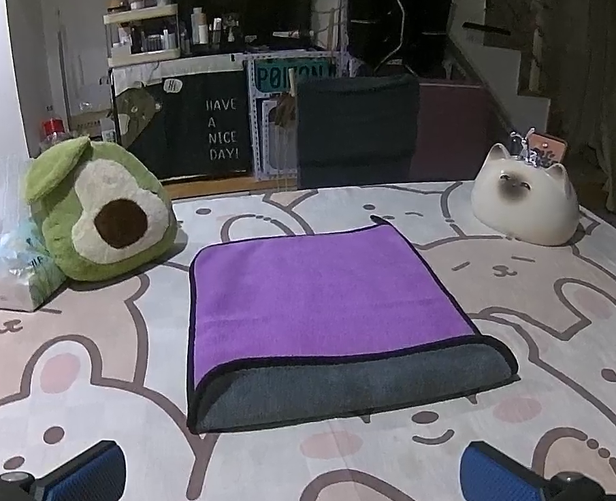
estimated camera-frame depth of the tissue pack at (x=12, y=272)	0.526 m
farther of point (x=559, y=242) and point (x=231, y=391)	Point (x=559, y=242)
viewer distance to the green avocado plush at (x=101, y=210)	0.584 m
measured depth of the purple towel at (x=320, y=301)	0.553 m
